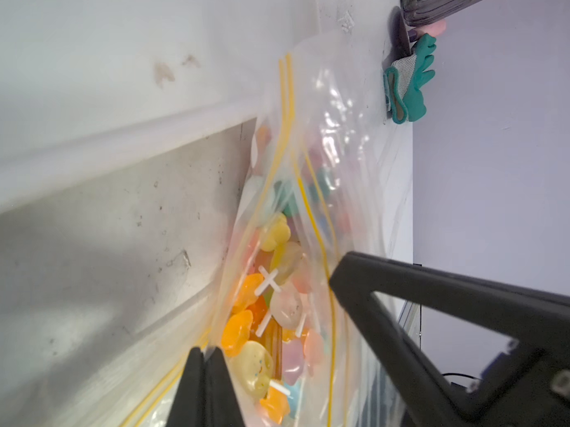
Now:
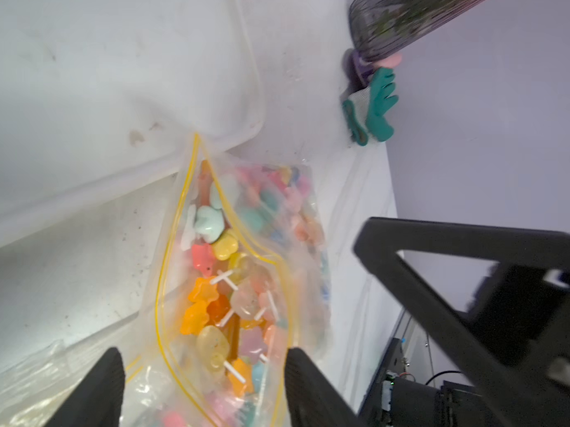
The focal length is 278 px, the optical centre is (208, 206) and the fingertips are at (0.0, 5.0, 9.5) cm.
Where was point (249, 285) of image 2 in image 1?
[292, 286]
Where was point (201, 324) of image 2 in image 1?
[244, 339]
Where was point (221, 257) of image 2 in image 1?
[266, 248]
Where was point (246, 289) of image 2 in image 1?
[289, 291]
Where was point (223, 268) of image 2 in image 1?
[265, 263]
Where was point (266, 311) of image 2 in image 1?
[307, 318]
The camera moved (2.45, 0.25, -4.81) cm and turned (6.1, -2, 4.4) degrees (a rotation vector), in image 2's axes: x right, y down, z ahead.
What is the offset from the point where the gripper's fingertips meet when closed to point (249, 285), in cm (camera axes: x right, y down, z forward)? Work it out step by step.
Same point in image 1: (292, 286)
Lens distortion: small
Without the rotation = (292, 286) rotated by (-6.1, 2, -4.4) degrees = (313, 313)
Shift in x = 313 − 249 = 64 px
Pixels from centre = 313 − 208 = 105 px
Depth = (focal length × move right − pixels from centre × move ahead) / shift = (278 × 2.45 − 105 × (-4.81)) / 64 = (681.1 − (-505.05)) / 64 = 1186.15 / 64 = 18.5 cm
Right of the camera ≈ 2.7 cm
Down from the camera ≈ 4.9 cm
From the fingertips = (right, down, depth) − fingertips = (2.7, 4.9, 18.5) − (0.0, 5.0, 9.5) = (2.7, -0.1, 9.0) cm
Is that point where the fingertips would close? no
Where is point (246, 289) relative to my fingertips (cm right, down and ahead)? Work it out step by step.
Same point in image 1: (289, 291)
Lens distortion: small
Without the rotation = (289, 291) rotated by (-6.1, 2, -4.4) degrees = (311, 318)
Shift in x = 311 − 246 = 65 px
Pixels from centre = 311 − 208 = 103 px
Depth = (focal length × move right − pixels from centre × move ahead) / shift = (278 × 2.45 − 103 × (-4.81)) / 65 = (681.1 − (-495.43)) / 65 = 1176.53 / 65 = 18.1 cm
Right of the camera ≈ 2.5 cm
Down from the camera ≈ 5.1 cm
From the fingertips = (right, down, depth) − fingertips = (2.5, 5.1, 18.1) − (0.0, 5.0, 9.5) = (2.5, 0.1, 8.6) cm
Is that point where the fingertips would close? no
